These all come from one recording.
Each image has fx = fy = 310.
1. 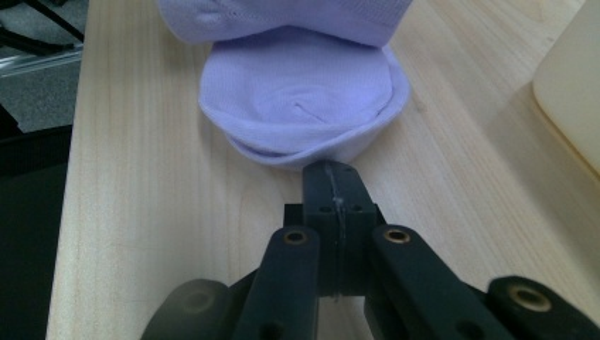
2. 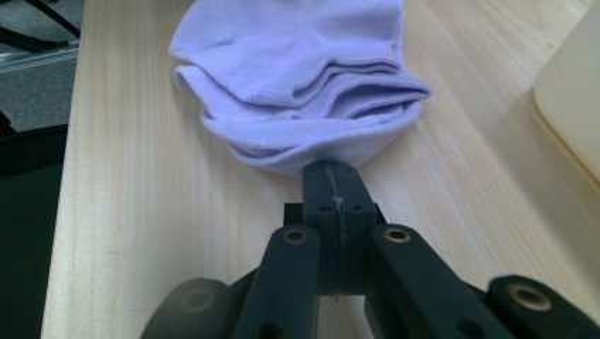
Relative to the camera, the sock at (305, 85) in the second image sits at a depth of 10.2 centimetres.
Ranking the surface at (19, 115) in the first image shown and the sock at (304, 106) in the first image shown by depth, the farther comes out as the surface at (19, 115) in the first image shown.
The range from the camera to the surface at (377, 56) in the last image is 10.8 centimetres.
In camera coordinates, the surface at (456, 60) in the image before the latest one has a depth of 15.0 centimetres.
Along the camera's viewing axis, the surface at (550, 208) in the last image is 11.1 centimetres out.
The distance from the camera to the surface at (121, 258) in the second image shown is 10.9 centimetres.
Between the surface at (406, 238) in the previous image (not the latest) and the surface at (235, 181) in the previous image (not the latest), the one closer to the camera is the surface at (406, 238) in the previous image (not the latest).
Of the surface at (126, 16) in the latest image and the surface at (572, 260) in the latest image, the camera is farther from the surface at (126, 16) in the latest image.
